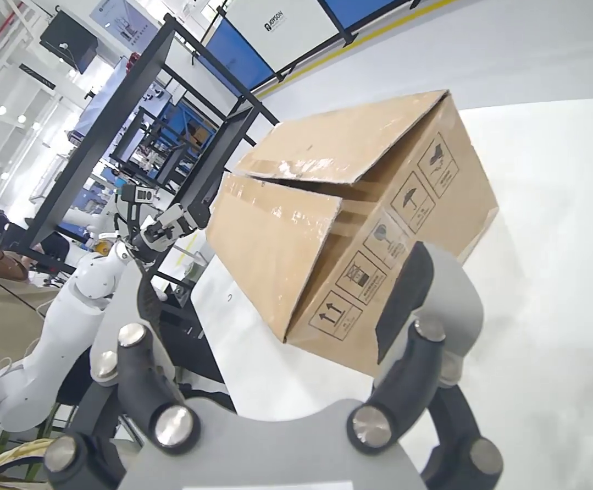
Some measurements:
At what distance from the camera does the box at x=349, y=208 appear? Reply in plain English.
It's roughly 9.2 in from the lens.
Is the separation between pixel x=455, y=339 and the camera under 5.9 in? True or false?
True
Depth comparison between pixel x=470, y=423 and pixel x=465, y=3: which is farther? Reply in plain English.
That would be pixel x=465, y=3.
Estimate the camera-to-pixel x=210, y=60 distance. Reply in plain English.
31.2 in, roughly.
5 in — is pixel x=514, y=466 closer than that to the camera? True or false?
False
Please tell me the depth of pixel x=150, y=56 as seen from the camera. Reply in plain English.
Maybe 27.5 in.
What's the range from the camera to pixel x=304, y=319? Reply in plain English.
Maybe 8.2 in.
